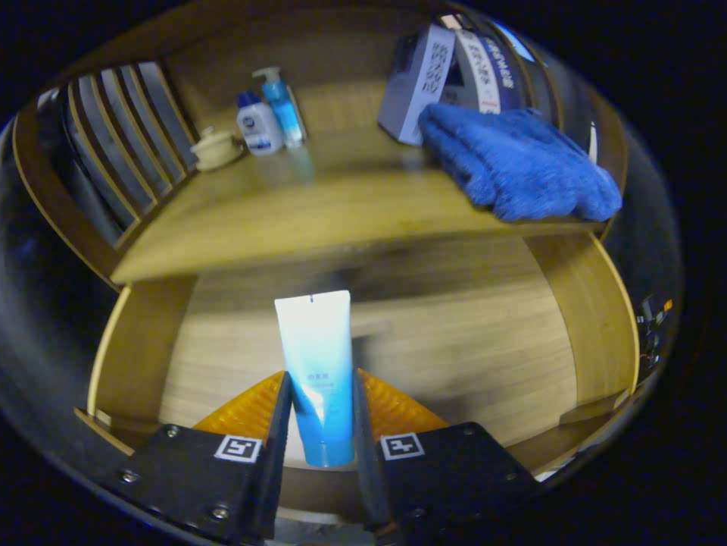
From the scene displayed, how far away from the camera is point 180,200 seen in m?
0.218

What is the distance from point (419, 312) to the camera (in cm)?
24.3

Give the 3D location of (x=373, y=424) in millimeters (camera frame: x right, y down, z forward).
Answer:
(7, 68, 82)

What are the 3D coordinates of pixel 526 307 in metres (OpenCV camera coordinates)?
(0.185, 0.040, 0.232)

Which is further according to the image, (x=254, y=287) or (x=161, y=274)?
(x=254, y=287)

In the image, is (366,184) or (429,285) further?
(429,285)

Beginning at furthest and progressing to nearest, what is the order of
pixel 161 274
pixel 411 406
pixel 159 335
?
pixel 159 335, pixel 161 274, pixel 411 406

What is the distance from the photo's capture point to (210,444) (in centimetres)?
5.0

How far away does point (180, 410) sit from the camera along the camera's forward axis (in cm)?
16.9

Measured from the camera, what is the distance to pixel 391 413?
0.090 m

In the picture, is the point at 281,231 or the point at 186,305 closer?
the point at 281,231

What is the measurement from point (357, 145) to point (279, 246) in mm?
202

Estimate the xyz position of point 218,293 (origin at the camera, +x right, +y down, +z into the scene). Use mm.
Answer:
(-182, 29, 274)

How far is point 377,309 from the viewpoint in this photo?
0.249 meters

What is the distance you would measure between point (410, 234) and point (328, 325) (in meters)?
0.071

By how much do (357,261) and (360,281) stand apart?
0.034m

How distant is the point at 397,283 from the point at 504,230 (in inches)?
5.93

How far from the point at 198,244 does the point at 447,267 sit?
0.251 meters

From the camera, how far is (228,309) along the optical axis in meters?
0.258

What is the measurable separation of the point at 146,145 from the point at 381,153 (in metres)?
0.354

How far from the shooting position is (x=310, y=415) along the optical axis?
0.115m

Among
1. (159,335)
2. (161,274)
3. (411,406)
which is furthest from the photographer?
(159,335)

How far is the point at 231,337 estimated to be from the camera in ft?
0.766
